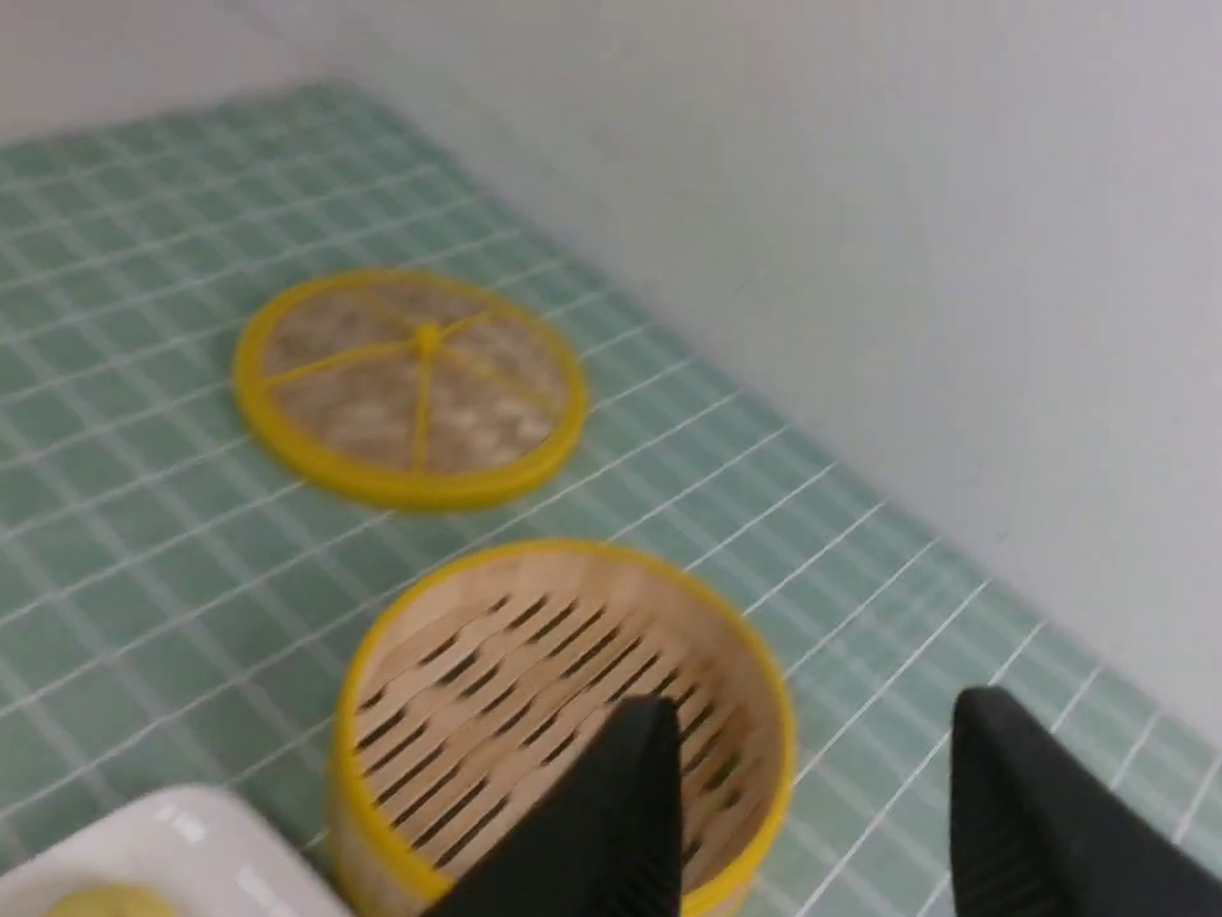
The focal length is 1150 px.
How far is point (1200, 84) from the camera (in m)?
0.604
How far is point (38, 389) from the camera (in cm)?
72.1
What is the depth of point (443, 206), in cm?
101.9
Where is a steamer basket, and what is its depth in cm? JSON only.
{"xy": [547, 628], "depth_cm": 65.8}
